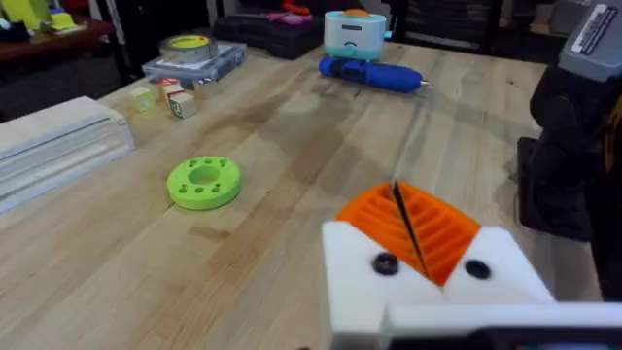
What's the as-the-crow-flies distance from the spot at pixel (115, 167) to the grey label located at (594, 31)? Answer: 56 cm
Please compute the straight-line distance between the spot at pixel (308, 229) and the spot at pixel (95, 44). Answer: 379 cm
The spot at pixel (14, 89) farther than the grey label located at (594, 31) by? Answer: 240 cm
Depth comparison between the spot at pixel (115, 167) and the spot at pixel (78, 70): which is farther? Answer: The spot at pixel (78, 70)
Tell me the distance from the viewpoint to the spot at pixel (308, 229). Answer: 39 cm
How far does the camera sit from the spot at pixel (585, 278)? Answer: 35 cm
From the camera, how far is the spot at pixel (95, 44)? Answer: 333 cm
